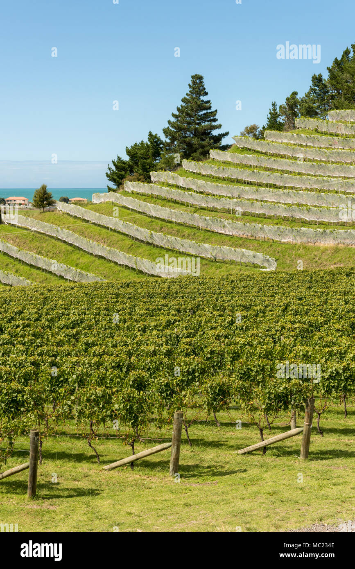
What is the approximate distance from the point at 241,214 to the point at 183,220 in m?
9.04

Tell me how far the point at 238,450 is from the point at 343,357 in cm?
662

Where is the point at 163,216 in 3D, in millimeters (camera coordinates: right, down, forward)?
(-2148, -10836, 77562)

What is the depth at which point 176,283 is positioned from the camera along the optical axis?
155 ft

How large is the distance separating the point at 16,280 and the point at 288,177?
45483 millimetres

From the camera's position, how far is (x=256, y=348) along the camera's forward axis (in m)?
23.9

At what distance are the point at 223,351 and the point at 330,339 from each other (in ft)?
18.4

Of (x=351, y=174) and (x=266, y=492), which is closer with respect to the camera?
(x=266, y=492)

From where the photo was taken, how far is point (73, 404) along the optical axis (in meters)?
19.4

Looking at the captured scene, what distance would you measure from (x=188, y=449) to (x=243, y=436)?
279cm

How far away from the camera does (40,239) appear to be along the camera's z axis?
7469 centimetres

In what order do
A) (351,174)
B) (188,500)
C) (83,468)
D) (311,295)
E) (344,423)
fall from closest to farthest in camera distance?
(188,500) → (83,468) → (344,423) → (311,295) → (351,174)

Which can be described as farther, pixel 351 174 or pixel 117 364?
pixel 351 174

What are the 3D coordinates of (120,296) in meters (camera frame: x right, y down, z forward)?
(-4.82, 1.05, 41.00)

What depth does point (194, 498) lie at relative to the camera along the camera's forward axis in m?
15.0

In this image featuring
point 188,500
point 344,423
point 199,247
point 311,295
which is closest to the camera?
point 188,500

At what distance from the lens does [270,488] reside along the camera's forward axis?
15.3 meters

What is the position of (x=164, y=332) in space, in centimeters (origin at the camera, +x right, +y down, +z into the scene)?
(-75, 276, 2802)

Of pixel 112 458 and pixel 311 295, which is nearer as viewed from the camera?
pixel 112 458

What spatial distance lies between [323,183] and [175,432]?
68159 millimetres

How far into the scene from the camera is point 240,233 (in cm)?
6875

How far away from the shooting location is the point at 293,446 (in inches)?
779

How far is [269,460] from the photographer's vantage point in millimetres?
18328
